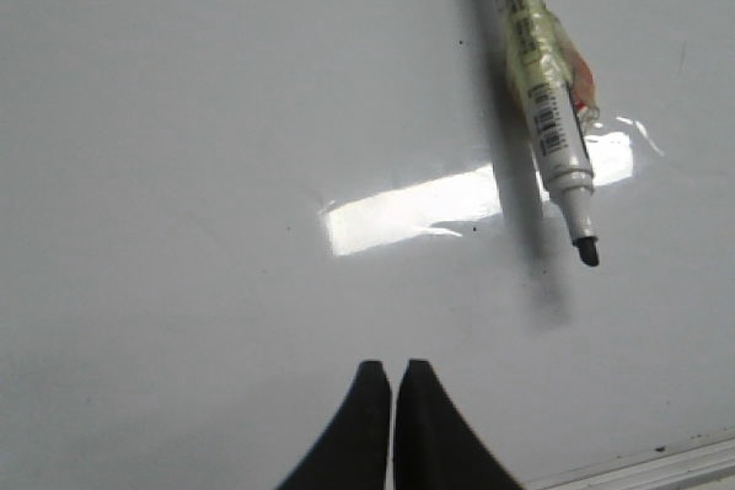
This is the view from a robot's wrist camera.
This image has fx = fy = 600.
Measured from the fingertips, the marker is 128 mm away.
